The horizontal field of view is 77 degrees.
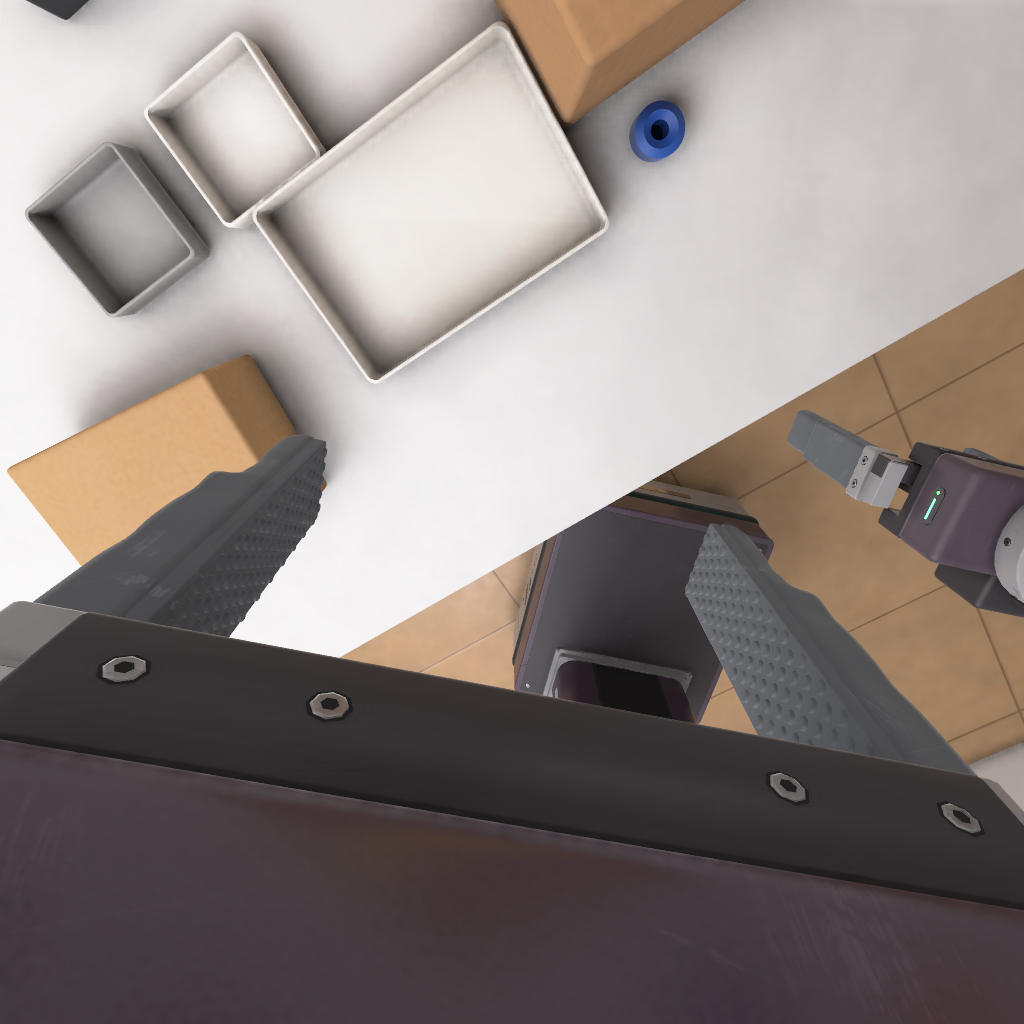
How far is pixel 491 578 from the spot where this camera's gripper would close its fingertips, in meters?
1.28

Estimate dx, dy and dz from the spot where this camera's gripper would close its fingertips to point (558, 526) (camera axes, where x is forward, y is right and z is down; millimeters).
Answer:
(411, 43, 11)

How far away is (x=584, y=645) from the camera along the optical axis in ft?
4.05

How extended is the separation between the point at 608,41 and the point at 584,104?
115 mm

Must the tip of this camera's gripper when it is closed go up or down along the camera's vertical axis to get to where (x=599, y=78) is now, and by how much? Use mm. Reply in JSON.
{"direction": "up", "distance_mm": 242}

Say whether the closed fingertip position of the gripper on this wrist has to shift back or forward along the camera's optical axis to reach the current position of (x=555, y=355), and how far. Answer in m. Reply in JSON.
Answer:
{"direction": "forward", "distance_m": 0.351}

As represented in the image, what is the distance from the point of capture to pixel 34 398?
0.55 metres

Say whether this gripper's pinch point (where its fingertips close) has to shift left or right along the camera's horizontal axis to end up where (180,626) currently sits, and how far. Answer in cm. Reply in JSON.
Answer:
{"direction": "left", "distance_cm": 5.3}

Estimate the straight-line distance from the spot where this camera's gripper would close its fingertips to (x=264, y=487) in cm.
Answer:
7.2

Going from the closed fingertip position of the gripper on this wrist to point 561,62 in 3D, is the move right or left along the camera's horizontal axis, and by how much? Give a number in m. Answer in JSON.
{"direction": "right", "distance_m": 0.027}

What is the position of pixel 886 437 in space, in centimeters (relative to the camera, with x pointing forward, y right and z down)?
(132.9, 77.9, -15.5)

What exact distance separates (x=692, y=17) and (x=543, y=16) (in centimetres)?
9.2

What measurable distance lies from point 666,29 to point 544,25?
2.59 inches

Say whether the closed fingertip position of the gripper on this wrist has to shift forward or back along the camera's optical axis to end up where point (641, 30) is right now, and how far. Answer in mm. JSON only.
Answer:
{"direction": "forward", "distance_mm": 119}

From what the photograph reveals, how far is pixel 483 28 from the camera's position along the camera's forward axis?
45.1cm

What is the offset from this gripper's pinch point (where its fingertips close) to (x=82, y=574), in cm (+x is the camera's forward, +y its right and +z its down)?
(-9.1, -6.4, 0.7)

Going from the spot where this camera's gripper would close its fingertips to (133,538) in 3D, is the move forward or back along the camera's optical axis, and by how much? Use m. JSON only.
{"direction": "back", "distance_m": 0.078}

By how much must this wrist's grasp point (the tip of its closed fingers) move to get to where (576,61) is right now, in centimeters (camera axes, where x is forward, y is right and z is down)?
(13.7, 3.2, -23.0)

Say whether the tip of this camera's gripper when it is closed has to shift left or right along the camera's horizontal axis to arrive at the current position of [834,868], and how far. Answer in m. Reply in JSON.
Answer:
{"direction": "right", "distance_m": 0.030}

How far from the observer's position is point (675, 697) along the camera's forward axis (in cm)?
118.6
